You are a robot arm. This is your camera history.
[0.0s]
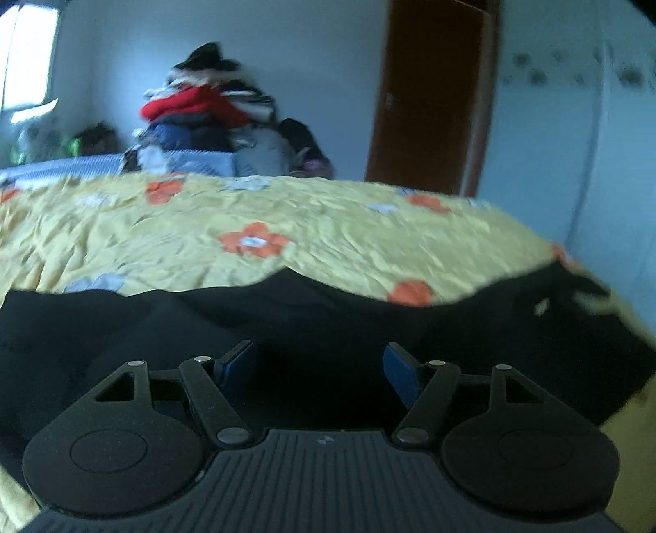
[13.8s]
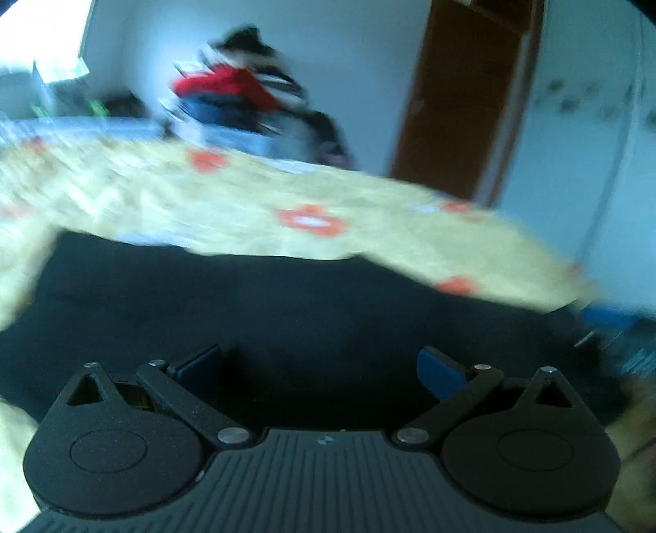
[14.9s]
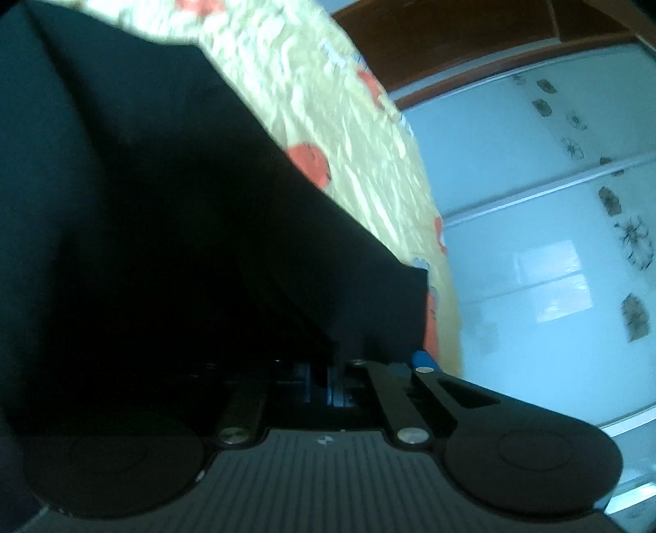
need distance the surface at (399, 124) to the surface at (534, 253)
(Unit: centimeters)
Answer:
56.1cm
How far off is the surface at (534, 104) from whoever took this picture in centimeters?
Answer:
91.8cm
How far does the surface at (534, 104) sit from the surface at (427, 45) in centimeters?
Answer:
142.8cm
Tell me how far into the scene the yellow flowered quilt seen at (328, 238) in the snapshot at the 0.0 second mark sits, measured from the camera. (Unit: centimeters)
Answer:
41.5cm
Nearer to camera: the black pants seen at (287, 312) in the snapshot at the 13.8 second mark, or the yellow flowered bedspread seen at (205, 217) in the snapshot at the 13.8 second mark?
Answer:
The black pants
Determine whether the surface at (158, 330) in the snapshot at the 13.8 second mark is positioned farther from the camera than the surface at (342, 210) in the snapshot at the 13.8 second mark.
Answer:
No
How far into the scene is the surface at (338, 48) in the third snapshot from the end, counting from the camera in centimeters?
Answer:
195.3cm
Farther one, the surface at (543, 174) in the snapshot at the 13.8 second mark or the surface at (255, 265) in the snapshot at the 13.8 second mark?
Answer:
The surface at (543, 174) in the snapshot at the 13.8 second mark
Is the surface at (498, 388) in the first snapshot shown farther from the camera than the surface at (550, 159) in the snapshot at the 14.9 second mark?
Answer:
No
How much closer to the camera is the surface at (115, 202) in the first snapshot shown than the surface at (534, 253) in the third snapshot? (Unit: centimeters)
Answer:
28.2cm
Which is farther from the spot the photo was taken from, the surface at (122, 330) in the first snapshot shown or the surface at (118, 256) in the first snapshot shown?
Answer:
The surface at (118, 256) in the first snapshot shown
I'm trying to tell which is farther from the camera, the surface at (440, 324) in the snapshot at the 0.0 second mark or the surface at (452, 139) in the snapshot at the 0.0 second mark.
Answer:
The surface at (452, 139) in the snapshot at the 0.0 second mark
